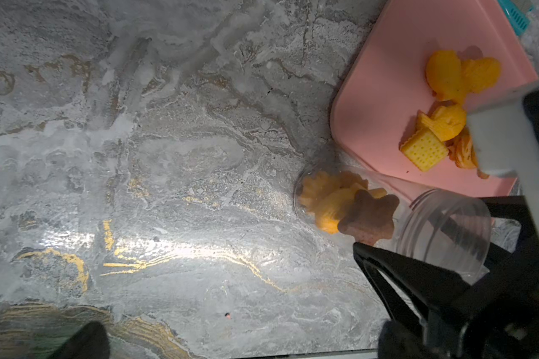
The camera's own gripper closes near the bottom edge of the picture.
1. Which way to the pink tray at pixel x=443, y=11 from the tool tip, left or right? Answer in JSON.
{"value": "right"}
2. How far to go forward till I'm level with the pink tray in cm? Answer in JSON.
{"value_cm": 27.0}
